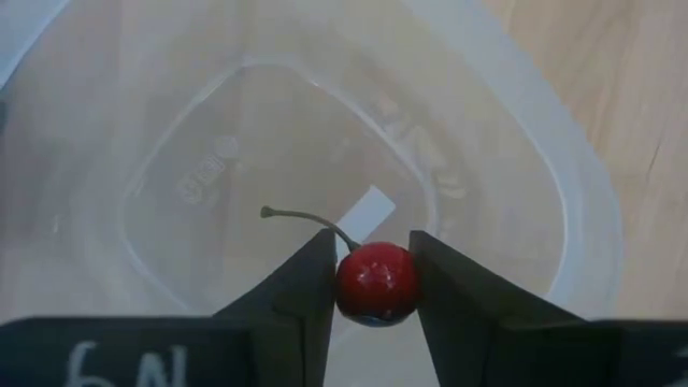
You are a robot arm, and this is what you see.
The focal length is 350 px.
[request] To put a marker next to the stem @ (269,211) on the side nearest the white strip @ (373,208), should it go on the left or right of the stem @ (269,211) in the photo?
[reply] right
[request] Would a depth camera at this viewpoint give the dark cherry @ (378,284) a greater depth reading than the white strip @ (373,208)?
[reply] no
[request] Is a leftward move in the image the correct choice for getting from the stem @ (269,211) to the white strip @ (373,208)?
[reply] no
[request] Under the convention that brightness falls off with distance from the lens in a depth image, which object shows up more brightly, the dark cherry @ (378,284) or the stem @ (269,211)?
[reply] the dark cherry
